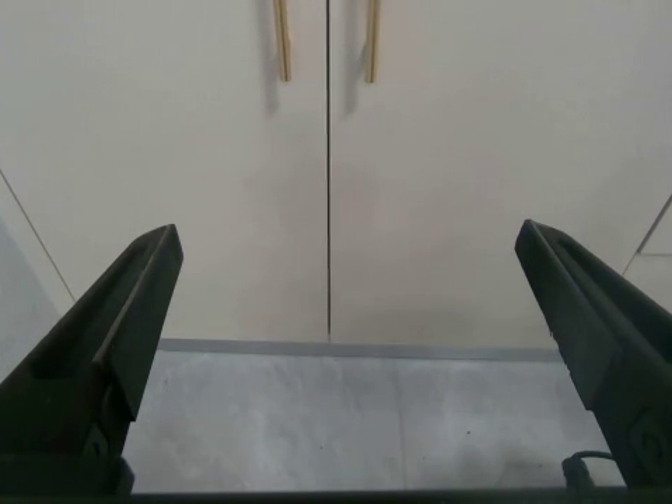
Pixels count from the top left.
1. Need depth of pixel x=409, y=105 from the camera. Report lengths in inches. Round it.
~18 inches
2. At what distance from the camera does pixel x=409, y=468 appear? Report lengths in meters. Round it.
~0.70 meters
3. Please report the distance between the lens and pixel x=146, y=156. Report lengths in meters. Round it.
~0.50 meters
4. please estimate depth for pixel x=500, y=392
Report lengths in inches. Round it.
~31 inches
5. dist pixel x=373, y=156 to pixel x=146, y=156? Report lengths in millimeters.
~253 millimeters
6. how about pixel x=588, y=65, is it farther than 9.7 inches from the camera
yep
